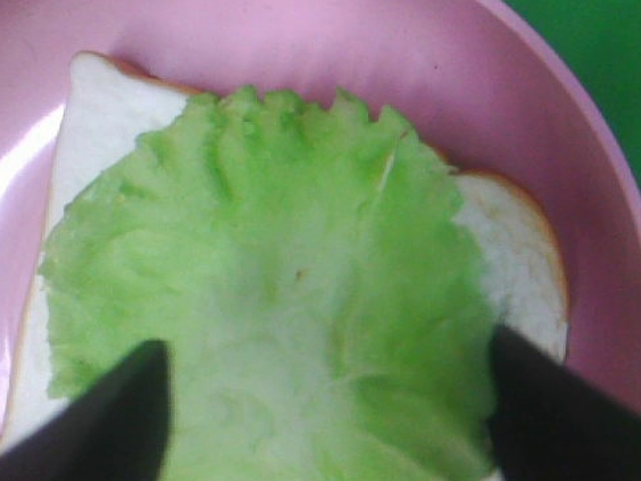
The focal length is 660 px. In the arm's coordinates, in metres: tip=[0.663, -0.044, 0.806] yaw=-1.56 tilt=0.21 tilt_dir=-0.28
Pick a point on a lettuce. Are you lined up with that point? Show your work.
Lettuce: at (276, 259)
Where the gripper would land: (303, 321)
Gap right in the image ≈ -0.006 m
Gap up in the image ≈ 0.015 m
Image right, in the arm's axes = (cos(yaw), sin(yaw)) = (cos(-1.56), sin(-1.56)) = (0.011, -1.000)
Image up, in the arm's axes = (-sin(yaw), cos(yaw)) = (1.000, 0.011)
Move = gap right × image right + gap up × image up = -0.006 × (0.011, -1.000) + 0.015 × (1.000, 0.011) = (0.015, 0.006) m
New position = tip + move = (0.663, -0.044) + (0.015, 0.006) = (0.678, -0.038) m
Distance to move = √(0.015² + 0.006²) = 0.016 m
Lined up (within 0.02 m)? 0.016 < 0.02, so yes
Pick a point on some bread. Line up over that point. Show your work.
Bread: at (102, 114)
Where the gripper would land: (303, 321)
Gap right in the image ≈ -0.047 m
Gap up in the image ≈ 0.047 m
Image right, in the arm's axes = (cos(yaw), sin(yaw)) = (cos(-1.56), sin(-1.56)) = (0.011, -1.000)
Image up, in the arm's axes = (-sin(yaw), cos(yaw)) = (1.000, 0.011)
Move = gap right × image right + gap up × image up = -0.047 × (0.011, -1.000) + 0.047 × (1.000, 0.011) = (0.046, 0.048) m
New position = tip + move = (0.663, -0.044) + (0.046, 0.048) = (0.709, 0.004) m
Distance to move = √(0.046² + 0.048²) = 0.066 m
Lined up already (within 0.02 m)? 0.066 ≥ 0.02, so no
